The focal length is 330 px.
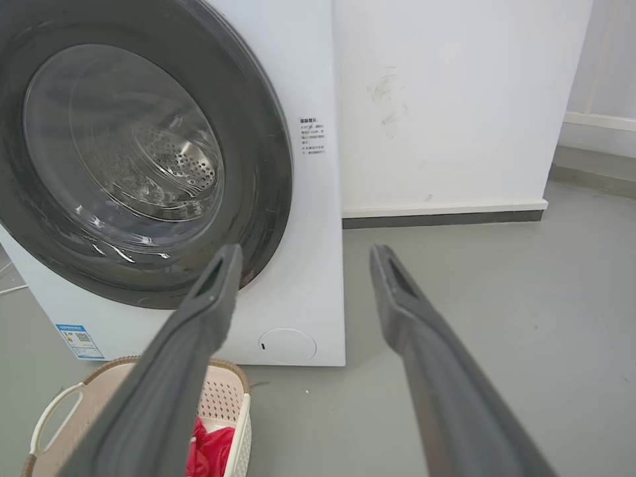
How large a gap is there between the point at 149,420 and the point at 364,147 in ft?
3.382

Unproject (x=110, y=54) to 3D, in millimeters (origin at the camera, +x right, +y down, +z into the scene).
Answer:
(-262, -232, 390)

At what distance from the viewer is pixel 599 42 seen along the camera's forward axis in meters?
1.213

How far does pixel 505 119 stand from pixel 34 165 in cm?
112.5

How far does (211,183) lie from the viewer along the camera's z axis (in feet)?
1.698

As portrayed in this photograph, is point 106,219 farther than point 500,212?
No

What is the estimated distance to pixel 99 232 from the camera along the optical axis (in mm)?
533

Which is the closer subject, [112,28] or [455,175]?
[112,28]

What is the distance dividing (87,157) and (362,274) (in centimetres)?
71.5

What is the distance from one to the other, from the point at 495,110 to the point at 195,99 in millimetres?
895

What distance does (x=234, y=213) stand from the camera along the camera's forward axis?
46.0 centimetres

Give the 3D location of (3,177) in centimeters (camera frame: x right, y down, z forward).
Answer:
(-47.0, -9.1, 45.0)

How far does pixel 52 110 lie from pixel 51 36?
121mm

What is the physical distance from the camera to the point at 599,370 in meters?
0.669

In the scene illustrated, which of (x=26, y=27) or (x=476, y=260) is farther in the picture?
(x=476, y=260)

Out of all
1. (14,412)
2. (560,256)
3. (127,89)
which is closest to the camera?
(127,89)

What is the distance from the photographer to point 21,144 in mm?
446

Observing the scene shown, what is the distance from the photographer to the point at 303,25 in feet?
1.175

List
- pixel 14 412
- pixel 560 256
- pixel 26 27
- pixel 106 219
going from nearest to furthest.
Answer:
pixel 26 27 < pixel 106 219 < pixel 14 412 < pixel 560 256

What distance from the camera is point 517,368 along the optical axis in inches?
27.03

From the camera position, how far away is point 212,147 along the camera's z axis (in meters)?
0.473

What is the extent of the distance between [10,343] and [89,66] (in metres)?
0.847

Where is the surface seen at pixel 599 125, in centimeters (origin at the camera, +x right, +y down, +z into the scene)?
(113.1, -45.4, 133.8)
